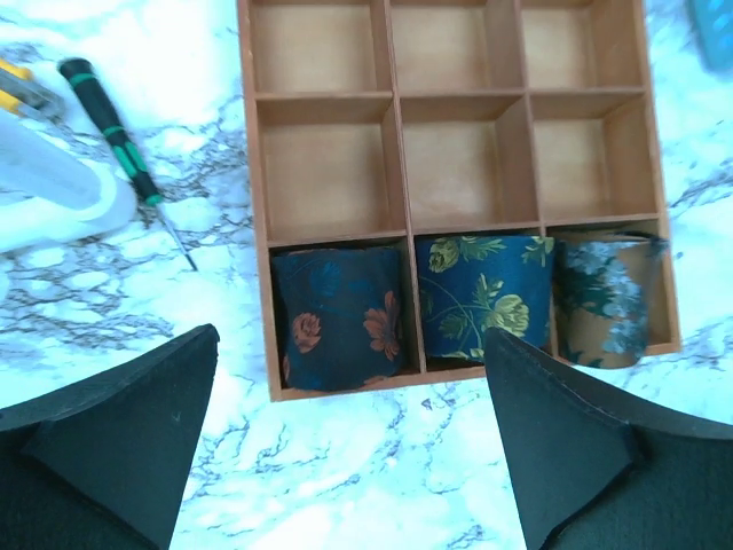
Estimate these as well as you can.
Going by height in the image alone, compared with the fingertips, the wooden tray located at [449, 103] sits higher.
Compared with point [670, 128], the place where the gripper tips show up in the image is lower.
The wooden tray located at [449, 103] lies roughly 19.6 centimetres from the fingertips.
